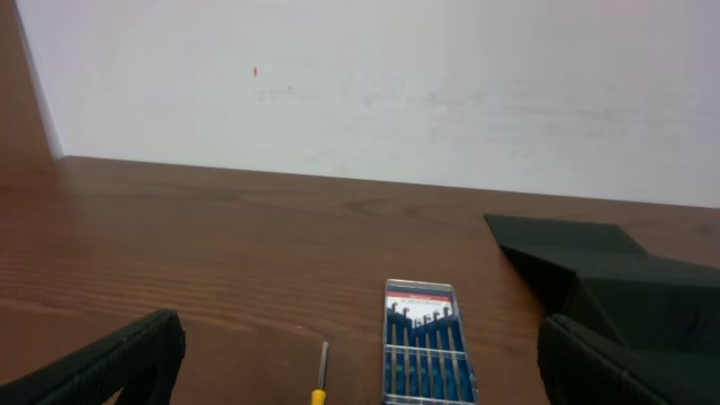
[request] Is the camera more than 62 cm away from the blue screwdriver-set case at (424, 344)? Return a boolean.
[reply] false
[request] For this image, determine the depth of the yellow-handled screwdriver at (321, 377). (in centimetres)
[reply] 28.7 cm
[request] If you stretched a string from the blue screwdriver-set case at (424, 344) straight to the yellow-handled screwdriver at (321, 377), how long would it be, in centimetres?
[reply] 9.0 cm
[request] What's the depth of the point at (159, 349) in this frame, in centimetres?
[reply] 8.6 cm
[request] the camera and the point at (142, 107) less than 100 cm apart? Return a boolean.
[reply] true
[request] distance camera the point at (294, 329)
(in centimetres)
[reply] 33.1 cm
